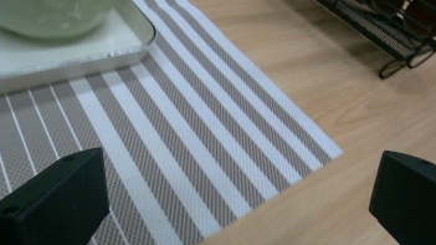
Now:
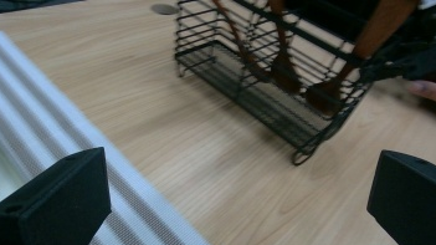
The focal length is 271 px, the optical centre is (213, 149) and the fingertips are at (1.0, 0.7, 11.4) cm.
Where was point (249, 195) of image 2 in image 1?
[337, 88]
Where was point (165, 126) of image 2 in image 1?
[259, 23]
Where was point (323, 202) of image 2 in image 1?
[409, 111]
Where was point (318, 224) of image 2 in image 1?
[404, 125]
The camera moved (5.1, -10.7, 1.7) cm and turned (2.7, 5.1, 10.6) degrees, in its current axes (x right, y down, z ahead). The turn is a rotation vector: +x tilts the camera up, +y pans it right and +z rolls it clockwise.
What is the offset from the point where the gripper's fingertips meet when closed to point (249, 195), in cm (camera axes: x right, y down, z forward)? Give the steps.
Match in image 1: (337, 88)
Lens distortion: small
With the camera's turn undone = (337, 88) rotated by (-2.7, -5.1, -10.6) degrees = (296, 84)
Disparity in y = 84 − 195 = -111 px
Pixels from centre = 84 − 149 = -65 px
Depth = (focal length × move down − pixels from centre × move ahead) / disparity = (271 × (-10.7) − (-65) × 1.7) / (-111) = (-2899.7 − (-110.5)) / (-111) = -2789.2 / (-111) = 25.1 cm
Right of the camera = (x − centre x) × depth / focal length = (249 − 213) × 25.1 / 271 = 3.3 cm
Down from the camera = (y − centre y) × depth / focal length = (195 − 149) × 25.1 / 271 = 4.3 cm
Offset = (right, down, depth) − fingertips = (3.3, 4.3, 25.1) − (1.0, 0.7, 11.4) = (2.3, 3.6, 13.7) cm
Between the fingers? no
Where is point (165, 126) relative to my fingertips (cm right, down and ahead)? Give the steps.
Match in image 1: (259, 23)
Lens distortion: small
With the camera's turn undone = (259, 23) rotated by (-2.7, -5.1, -10.6) degrees = (212, 35)
Disparity in y = 35 − 126 = -91 px
Pixels from centre = 35 − 149 = -114 px
Depth = (focal length × move down − pixels from centre × move ahead) / disparity = (271 × (-10.7) − (-114) × 1.7) / (-91) = (-2899.7 − (-193.8)) / (-91) = -2705.9 / (-91) = 29.7 cm
Right of the camera = (x − centre x) × depth / focal length = (165 − 213) × 29.7 / 271 = -5.3 cm
Down from the camera = (y − centre y) × depth / focal length = (126 − 149) × 29.7 / 271 = -2.5 cm
Offset = (right, down, depth) − fingertips = (-5.3, -2.5, 29.7) − (1.0, 0.7, 11.4) = (-6.3, -3.2, 18.3) cm
Between the fingers? no
